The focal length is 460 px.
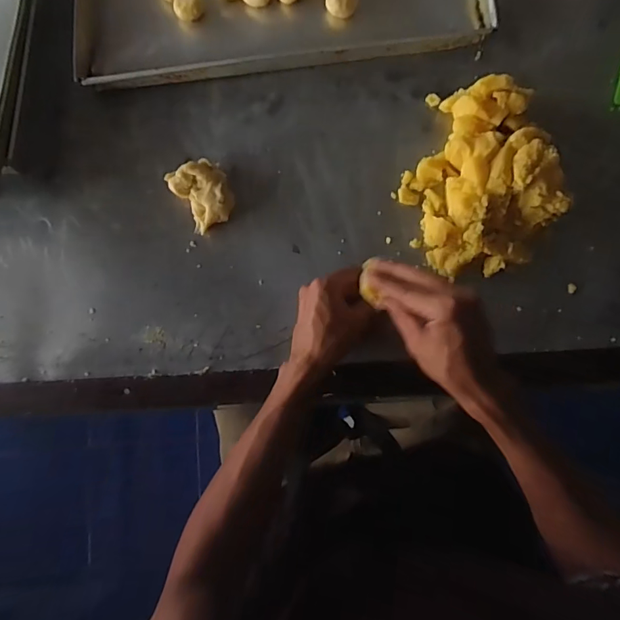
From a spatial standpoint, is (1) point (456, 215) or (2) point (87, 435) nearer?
(1) point (456, 215)

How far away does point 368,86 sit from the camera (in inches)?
22.10

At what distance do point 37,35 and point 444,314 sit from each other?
58.0cm

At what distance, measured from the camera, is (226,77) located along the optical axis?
0.571 metres

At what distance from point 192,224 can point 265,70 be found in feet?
0.700

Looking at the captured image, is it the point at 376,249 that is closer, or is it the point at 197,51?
the point at 376,249

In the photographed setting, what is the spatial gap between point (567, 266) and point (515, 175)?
12.6 cm

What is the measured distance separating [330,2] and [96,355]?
1.681ft

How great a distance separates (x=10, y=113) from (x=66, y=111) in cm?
6.0

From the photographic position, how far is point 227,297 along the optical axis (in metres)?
0.532

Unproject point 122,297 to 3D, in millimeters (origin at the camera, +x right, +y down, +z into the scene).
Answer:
(-221, -14, 541)

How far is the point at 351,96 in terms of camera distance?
0.559m

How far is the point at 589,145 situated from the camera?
1.777 feet

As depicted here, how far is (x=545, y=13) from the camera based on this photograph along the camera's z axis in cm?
55.6

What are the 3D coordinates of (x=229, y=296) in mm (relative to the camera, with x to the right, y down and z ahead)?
(-93, -16, 532)

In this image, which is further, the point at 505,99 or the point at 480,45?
the point at 480,45

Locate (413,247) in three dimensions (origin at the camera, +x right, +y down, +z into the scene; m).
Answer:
(0.118, -0.072, 0.524)

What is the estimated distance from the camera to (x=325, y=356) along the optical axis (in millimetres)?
443

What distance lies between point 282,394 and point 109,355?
0.738 ft

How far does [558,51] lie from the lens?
54.9 cm

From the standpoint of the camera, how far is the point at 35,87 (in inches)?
21.74
